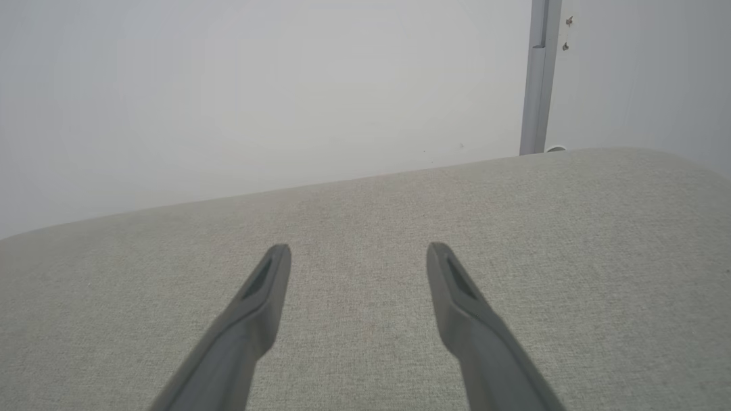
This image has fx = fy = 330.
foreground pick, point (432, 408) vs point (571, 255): Point (432, 408)
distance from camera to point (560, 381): 8 in
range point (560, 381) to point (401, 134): 19 in
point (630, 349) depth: 8 in
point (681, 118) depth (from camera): 25 in
